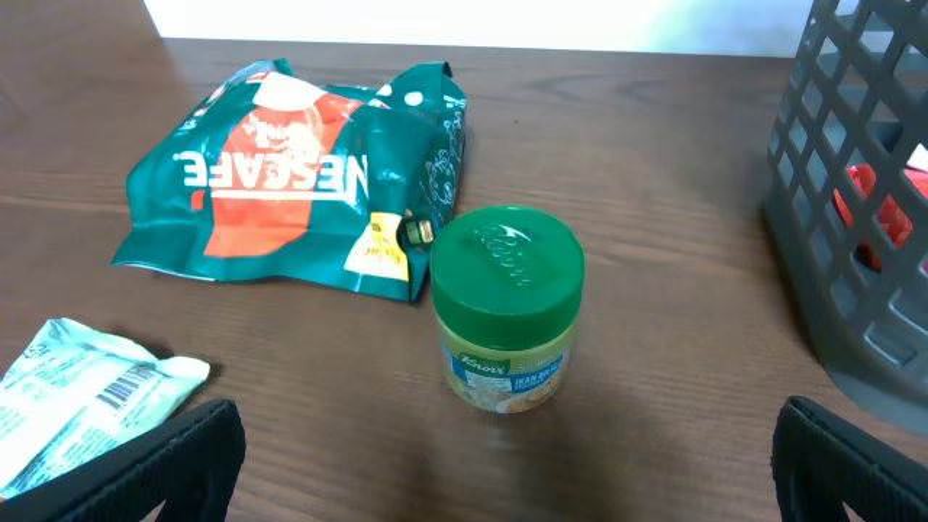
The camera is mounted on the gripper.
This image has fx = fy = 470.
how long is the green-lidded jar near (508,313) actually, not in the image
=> Maybe 9.9 cm.
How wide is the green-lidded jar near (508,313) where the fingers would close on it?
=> I'd say 6.0 cm.
